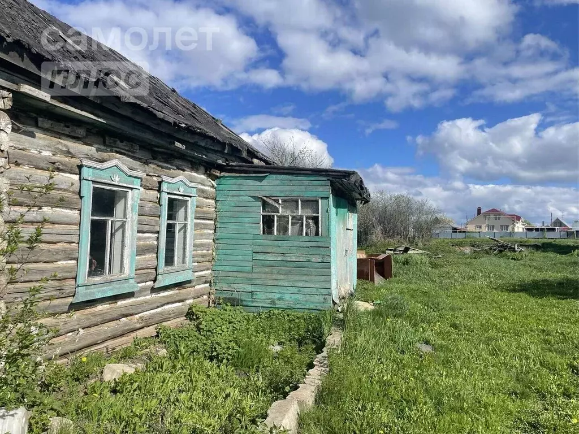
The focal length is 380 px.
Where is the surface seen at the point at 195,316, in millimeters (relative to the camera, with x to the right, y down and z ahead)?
(-1662, 1752, 6676)

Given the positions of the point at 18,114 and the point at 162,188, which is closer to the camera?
the point at 18,114

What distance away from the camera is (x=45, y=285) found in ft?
13.8

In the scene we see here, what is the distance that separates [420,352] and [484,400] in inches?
61.5

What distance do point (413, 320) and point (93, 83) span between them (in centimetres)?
655

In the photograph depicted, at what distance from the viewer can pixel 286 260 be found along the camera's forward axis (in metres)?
7.29

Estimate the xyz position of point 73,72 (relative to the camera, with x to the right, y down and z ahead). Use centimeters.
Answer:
(-225, -150, 393)

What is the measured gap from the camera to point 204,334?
573 cm

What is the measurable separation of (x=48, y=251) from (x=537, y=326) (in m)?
8.38

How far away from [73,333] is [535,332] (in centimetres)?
758

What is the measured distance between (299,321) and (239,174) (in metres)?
3.08

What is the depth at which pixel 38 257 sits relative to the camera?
4.13 meters

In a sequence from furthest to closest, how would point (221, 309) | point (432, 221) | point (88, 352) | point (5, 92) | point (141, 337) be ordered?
point (432, 221)
point (221, 309)
point (141, 337)
point (88, 352)
point (5, 92)

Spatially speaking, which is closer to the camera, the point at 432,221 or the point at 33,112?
the point at 33,112

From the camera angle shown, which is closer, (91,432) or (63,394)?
(91,432)

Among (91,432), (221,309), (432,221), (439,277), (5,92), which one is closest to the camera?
(91,432)

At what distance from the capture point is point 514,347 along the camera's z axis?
6.02m

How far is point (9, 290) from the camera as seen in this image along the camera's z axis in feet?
12.6

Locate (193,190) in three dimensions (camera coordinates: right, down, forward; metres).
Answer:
(-1.74, -0.48, 6.84)

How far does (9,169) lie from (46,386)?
2.23 metres

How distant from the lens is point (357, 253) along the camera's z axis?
1586 centimetres

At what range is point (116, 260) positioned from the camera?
5312 mm

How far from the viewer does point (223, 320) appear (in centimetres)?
647
